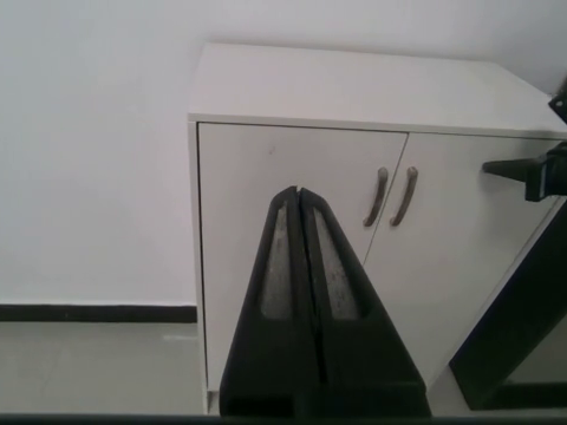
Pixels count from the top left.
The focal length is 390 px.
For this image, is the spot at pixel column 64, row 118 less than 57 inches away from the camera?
yes

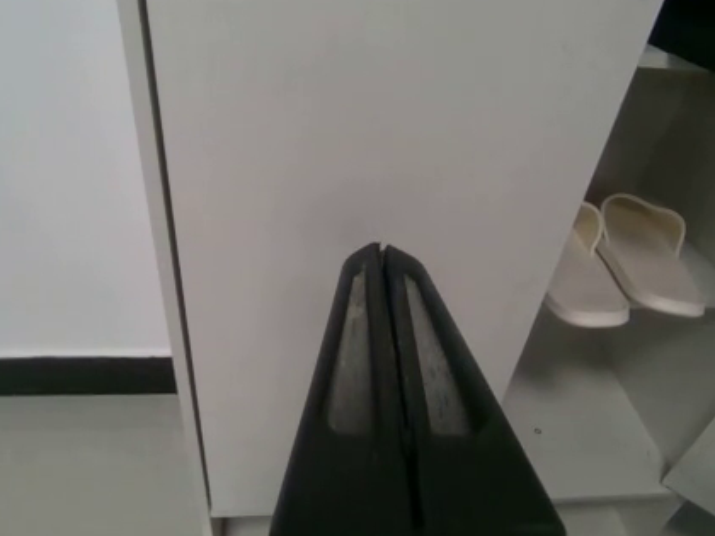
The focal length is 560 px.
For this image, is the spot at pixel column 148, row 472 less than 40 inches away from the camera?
yes

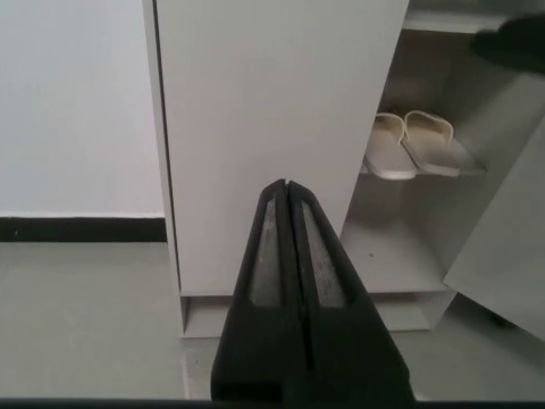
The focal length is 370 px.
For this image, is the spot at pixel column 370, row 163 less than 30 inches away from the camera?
yes

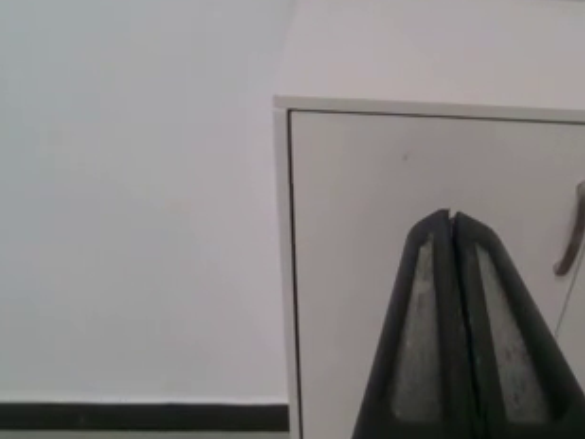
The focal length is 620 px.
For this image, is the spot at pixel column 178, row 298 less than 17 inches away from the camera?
no

